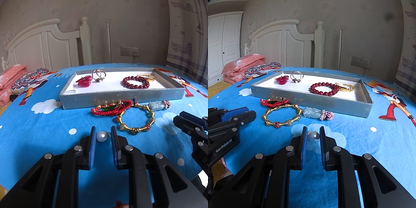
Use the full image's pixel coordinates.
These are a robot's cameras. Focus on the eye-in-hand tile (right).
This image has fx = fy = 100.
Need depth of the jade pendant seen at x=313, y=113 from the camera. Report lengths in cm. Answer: Its depth is about 16.7 cm.
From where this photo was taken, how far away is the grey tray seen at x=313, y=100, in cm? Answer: Approximately 18.8 cm.
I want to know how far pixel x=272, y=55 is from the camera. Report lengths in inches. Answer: It's about 42.7 in away.
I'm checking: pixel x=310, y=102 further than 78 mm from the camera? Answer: Yep.
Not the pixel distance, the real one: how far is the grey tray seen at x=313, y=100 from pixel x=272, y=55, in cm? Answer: They're about 120.1 cm apart.
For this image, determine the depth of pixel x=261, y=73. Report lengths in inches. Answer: Close to 18.6 in.
